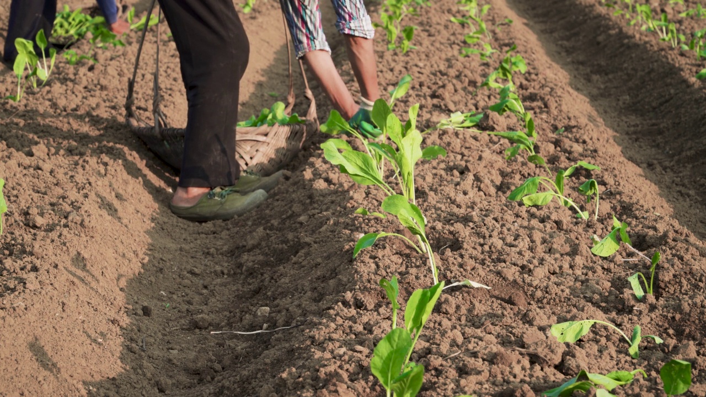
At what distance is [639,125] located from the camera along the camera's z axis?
12.3 ft

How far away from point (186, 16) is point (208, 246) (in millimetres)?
993

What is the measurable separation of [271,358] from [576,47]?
427 centimetres

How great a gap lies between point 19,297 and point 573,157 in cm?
237

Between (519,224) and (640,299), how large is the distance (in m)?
0.54

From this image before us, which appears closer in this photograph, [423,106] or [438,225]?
[438,225]

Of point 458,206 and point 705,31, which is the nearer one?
point 458,206

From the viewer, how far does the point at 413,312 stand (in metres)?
1.58

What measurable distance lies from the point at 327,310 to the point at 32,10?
3.59 meters

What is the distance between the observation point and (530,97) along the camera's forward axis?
3777 millimetres

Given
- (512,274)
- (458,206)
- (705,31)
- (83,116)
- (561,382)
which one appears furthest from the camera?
(705,31)

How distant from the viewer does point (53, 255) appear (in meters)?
2.28

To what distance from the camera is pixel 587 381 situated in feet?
4.70

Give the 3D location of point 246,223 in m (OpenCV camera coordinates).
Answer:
(-0.49, 0.11, 2.98)

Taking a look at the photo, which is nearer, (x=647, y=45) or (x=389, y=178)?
(x=389, y=178)

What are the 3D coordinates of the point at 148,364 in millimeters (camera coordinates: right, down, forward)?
(-644, 521, 2020)

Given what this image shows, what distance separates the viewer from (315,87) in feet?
15.1

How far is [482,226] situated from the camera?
2.33 metres

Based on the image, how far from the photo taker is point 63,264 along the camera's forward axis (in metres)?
2.25

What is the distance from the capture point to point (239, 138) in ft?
10.1

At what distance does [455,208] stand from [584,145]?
1.03 meters

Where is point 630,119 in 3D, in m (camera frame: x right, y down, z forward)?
(1.67, -0.48, 3.87)

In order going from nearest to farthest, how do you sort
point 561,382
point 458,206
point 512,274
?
1. point 561,382
2. point 512,274
3. point 458,206
